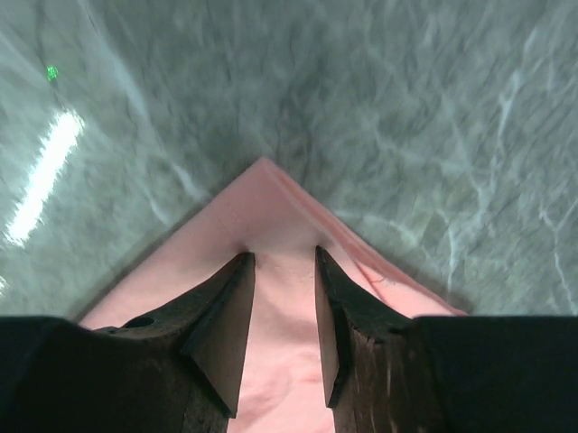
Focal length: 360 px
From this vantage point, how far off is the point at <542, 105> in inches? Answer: About 6.0 in.
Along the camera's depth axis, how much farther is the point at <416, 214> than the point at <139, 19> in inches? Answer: By about 2.8 in.
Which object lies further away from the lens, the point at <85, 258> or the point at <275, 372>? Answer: The point at <275, 372>, I'd say.
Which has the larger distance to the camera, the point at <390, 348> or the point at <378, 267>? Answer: Farther: the point at <378, 267>
